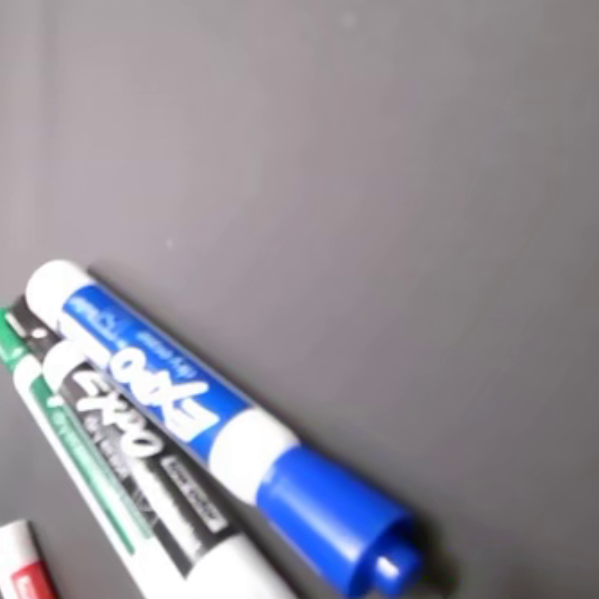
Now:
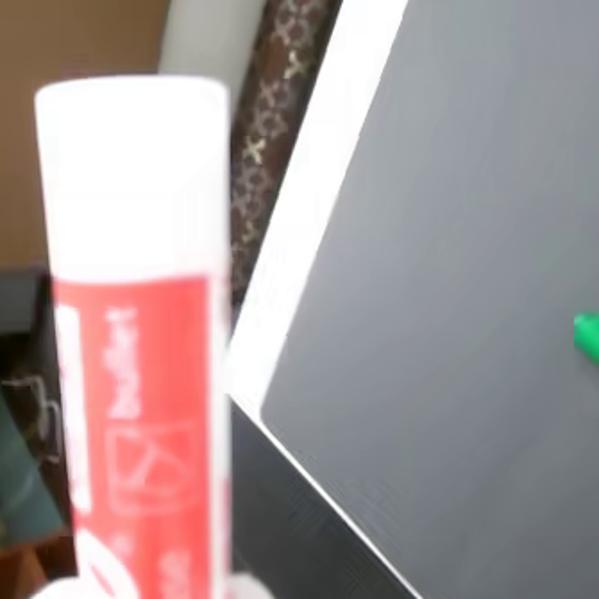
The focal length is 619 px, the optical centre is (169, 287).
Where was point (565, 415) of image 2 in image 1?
[32, 427]
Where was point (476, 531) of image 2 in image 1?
hidden
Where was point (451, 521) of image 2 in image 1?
hidden
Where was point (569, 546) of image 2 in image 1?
[67, 584]
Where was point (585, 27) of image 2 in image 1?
out of view
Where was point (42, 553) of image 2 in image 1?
out of view
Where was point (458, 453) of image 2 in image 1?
out of view
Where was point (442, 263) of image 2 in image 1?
out of view
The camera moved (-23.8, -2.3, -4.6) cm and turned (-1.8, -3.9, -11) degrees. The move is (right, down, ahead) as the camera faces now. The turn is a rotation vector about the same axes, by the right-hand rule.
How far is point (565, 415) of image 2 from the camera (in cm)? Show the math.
In image 1: (32, 427)
Lens distortion: small
Corrected for the turn = (32, 427) rotated by (1.8, 3.9, 11) degrees = (54, 381)
Disparity in x = 54 − 565 = -511 px
Pixels from centre = 54 − 169 = -115 px
Depth = (focal length × move right − pixels from centre × move ahead) / disparity = (619 × (-23.8) − (-115) × (-4.6)) / (-511) = (-14732.2 − 529) / (-511) = -15261.2 / (-511) = 29.9 cm
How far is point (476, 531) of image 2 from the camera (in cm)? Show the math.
In image 1: hidden, so can't triangulate
Depth ≈ 34.1 cm
